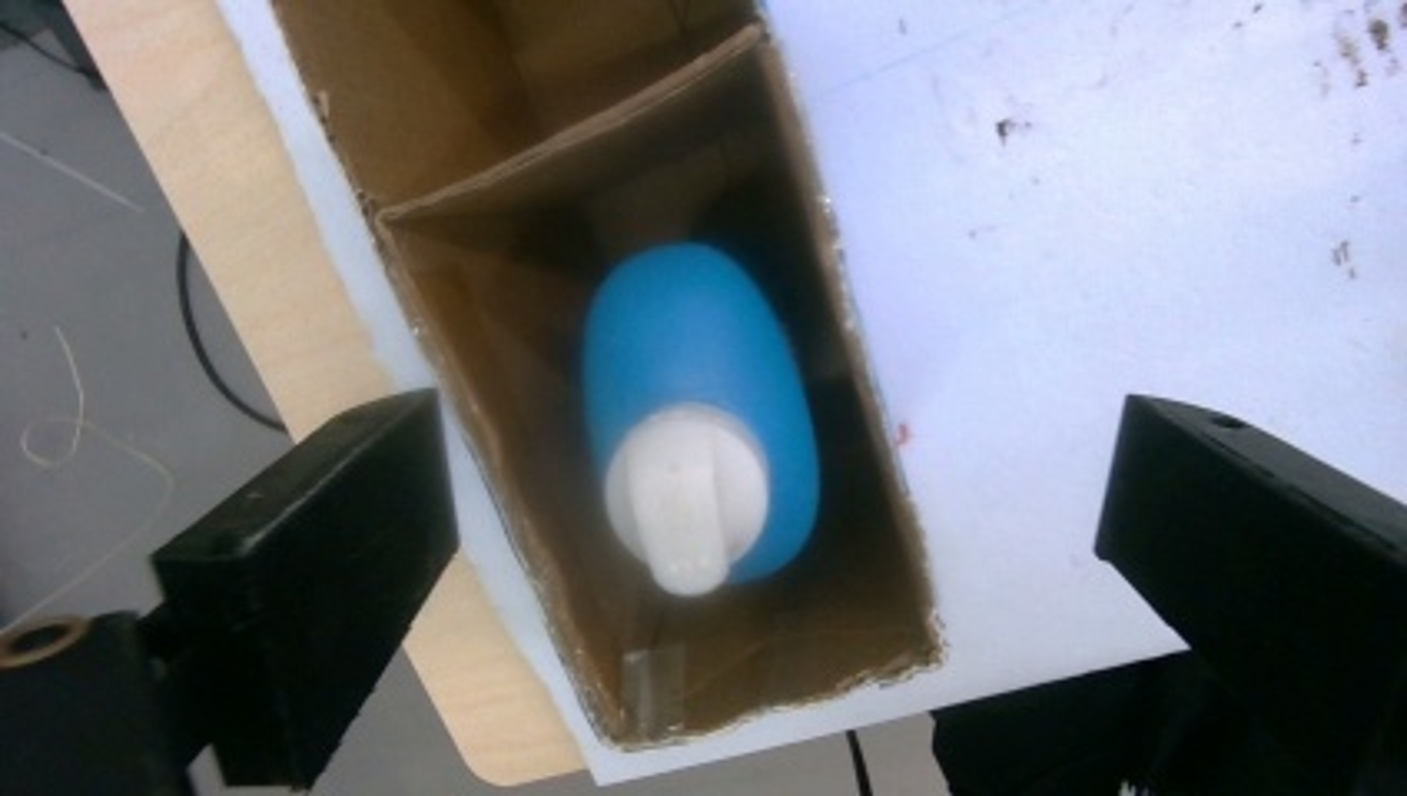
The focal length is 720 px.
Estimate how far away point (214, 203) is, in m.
0.36
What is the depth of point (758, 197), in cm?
31.0
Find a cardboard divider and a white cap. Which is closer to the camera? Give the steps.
Cardboard divider: at (794, 635), depth ≈ 21.6 cm
White cap: at (685, 472), depth ≈ 13.5 cm
Comparison: 13.5 < 21.6
Closer to the camera: white cap
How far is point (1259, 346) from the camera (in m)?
0.30
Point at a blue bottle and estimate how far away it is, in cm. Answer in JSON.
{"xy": [701, 429], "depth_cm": 14.0}
